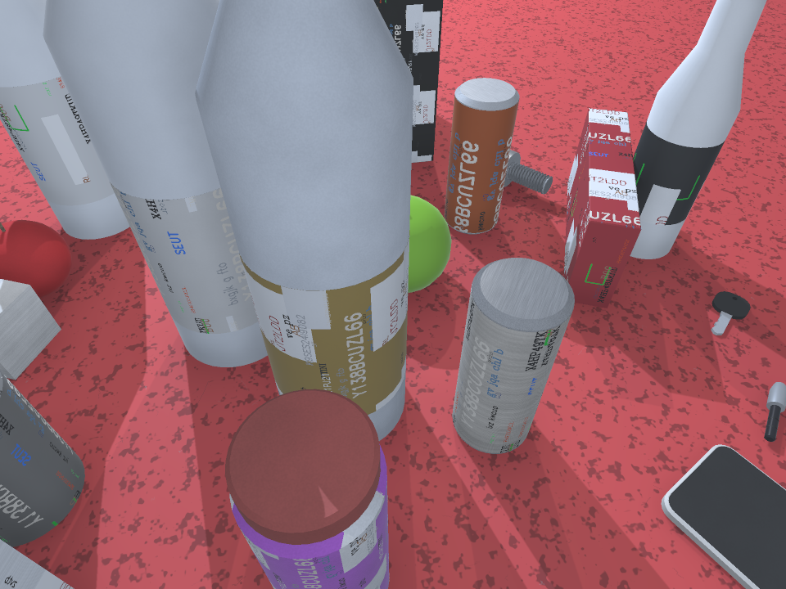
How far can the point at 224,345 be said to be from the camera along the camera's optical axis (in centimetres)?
38.1

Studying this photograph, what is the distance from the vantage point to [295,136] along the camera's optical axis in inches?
7.24

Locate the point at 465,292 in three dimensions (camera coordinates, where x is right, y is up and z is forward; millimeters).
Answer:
(63, 2, 455)

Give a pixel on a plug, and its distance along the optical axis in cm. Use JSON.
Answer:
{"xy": [774, 409], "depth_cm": 36.4}

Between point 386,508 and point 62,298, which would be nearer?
point 386,508

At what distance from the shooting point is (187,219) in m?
0.300

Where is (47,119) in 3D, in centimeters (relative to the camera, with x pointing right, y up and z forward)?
(-27.7, 14.1, 42.0)

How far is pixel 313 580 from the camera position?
19.9 centimetres

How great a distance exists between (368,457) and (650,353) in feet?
1.004

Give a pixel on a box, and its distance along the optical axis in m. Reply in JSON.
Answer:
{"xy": [601, 209], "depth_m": 0.396}

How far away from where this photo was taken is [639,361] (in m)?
0.404

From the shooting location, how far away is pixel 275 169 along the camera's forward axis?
0.195m

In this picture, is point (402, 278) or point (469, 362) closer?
point (402, 278)

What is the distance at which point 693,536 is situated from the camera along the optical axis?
0.308 m

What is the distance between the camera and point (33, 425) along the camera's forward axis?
28.6 cm

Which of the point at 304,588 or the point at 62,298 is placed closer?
the point at 304,588

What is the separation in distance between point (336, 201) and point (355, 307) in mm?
64

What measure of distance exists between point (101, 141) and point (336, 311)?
15.2 centimetres

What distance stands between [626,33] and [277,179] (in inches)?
35.11
